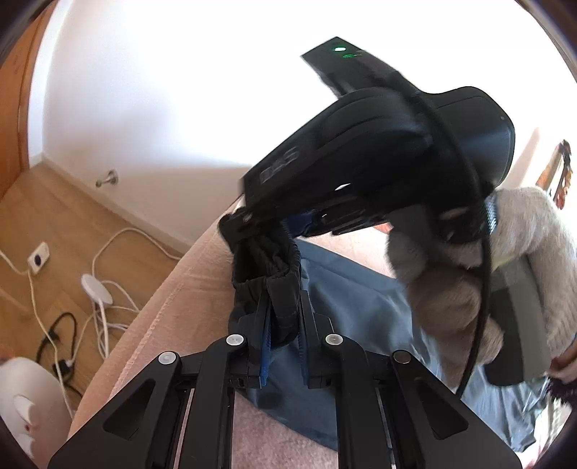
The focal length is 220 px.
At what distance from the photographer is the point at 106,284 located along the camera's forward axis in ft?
1.350

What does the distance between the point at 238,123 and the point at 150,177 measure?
292 mm

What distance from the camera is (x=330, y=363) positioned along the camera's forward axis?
0.071m

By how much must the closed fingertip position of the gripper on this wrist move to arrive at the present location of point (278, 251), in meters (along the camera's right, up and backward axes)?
(-0.003, 0.028, -0.004)

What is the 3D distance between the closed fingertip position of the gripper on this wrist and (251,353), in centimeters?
5.9

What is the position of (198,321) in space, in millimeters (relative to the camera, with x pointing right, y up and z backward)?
(-60, -56, -137)

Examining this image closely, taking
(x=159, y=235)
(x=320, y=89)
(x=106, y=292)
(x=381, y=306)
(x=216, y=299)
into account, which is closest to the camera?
(x=216, y=299)

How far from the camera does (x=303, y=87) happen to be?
33.1 centimetres

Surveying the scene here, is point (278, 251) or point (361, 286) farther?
point (361, 286)

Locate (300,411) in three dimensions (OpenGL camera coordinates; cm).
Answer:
(0.9, -10.4, -10.5)

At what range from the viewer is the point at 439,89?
26.5cm

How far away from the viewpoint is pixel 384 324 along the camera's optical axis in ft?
0.618

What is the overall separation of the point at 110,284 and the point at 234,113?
1.611ft

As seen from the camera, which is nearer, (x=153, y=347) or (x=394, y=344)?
(x=153, y=347)

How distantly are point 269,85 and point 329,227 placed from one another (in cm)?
35.2

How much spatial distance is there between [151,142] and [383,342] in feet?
1.970

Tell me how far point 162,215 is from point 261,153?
1.128 feet

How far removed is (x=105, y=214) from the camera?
55.4 cm

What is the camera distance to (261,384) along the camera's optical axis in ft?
0.221

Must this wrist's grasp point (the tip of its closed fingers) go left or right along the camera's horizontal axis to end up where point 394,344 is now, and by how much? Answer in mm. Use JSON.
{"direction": "right", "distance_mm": 104}

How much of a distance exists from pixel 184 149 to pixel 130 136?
0.633 feet

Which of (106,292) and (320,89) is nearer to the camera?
(320,89)

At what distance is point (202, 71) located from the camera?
333 mm

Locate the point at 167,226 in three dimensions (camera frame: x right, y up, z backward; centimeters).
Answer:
(-33.7, 4.1, -57.1)

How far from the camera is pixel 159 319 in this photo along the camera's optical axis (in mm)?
124

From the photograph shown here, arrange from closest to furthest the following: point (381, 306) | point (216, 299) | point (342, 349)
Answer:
point (342, 349) < point (216, 299) < point (381, 306)

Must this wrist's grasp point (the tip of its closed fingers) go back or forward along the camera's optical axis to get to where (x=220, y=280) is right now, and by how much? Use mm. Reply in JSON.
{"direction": "forward", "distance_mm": 39}
